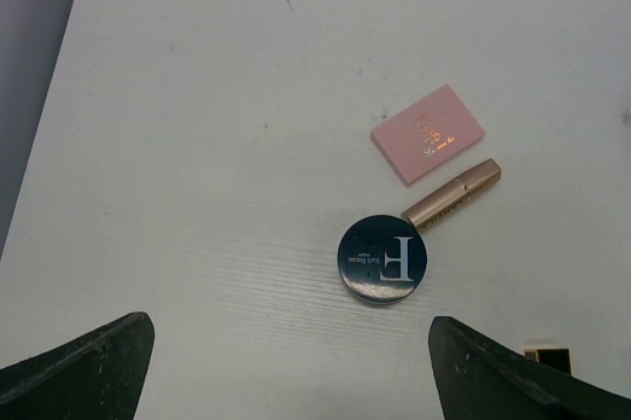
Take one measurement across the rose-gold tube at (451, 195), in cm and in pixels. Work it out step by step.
Actual size ~ 7.9 cm
Opposite edges: (410, 223), (498, 165)
Size in pixels = sqrt((498 - 410)**2 + (223 - 165)**2) = 105 px
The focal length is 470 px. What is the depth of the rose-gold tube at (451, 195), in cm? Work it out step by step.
Distance from the camera = focal length * actual size / size in pixels = 470 * 7.9 / 105 = 35.4 cm
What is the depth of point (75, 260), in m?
0.373
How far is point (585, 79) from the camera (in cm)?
37.2
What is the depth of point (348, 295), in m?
0.354
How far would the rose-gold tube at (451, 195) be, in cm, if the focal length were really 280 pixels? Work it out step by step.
Distance from the camera = focal length * actual size / size in pixels = 280 * 7.9 / 105 = 21.1 cm
